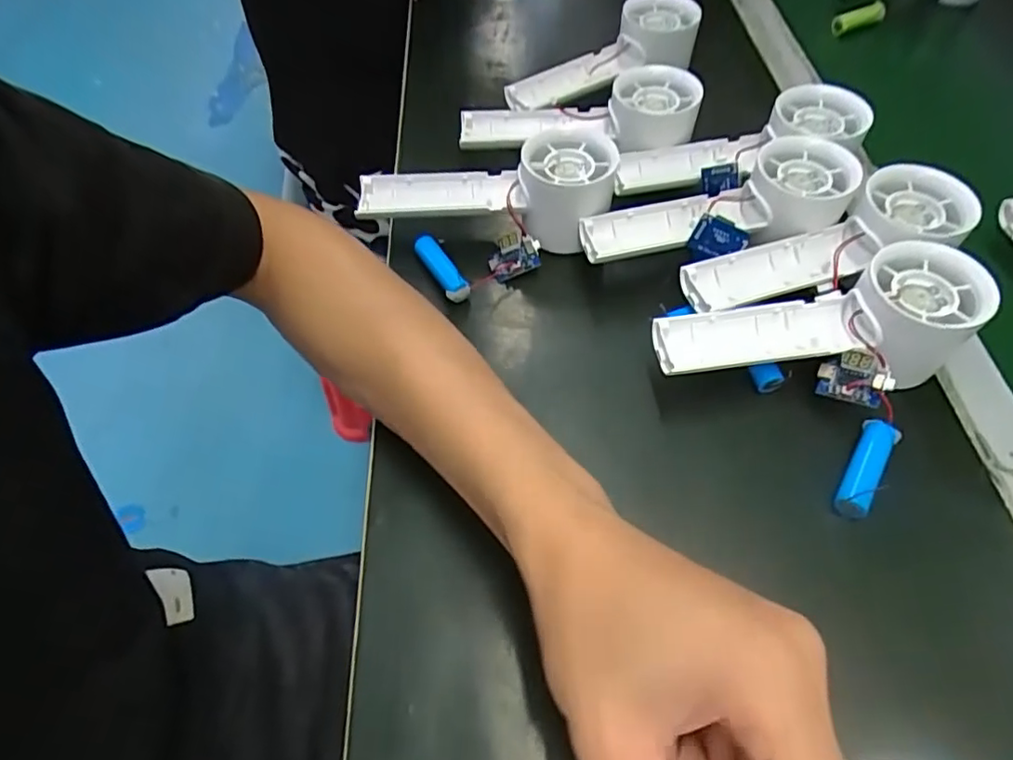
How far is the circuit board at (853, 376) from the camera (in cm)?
30.2
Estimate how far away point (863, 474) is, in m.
0.29
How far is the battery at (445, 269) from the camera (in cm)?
36.8
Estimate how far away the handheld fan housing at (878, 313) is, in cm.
32.1
